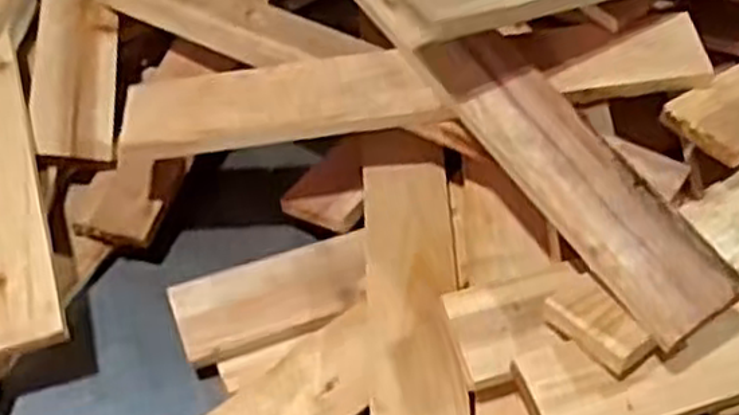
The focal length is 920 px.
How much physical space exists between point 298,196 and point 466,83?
0.545 feet

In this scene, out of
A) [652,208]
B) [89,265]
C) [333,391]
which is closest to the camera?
[652,208]

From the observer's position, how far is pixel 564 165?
55.0 centimetres

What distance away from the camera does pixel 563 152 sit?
0.555m

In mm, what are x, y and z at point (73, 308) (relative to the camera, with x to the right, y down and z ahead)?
(-209, 71, 669)

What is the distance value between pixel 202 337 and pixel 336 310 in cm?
9.1

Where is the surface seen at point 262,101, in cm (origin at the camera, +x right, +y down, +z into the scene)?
(-7.3, -7.3, 63.7)

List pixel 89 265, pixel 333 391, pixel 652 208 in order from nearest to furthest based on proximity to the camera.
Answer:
1. pixel 652 208
2. pixel 333 391
3. pixel 89 265

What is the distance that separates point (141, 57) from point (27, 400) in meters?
0.321

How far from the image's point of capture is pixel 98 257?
68.4cm

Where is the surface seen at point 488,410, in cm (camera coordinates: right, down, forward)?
(7.1, 12.1, 54.8)

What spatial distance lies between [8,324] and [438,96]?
12.18 inches

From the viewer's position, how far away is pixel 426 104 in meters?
0.614

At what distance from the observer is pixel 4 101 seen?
673 millimetres

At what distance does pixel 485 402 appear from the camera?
0.551 metres

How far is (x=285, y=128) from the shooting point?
0.636 m

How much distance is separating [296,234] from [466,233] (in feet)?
0.520

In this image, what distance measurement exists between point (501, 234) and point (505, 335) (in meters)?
0.104

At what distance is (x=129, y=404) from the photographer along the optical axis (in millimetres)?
628

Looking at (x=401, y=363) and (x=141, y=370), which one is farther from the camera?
(x=141, y=370)

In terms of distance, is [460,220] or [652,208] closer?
[652,208]

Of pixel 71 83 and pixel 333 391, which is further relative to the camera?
pixel 71 83

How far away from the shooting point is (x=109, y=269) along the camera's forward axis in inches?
27.09
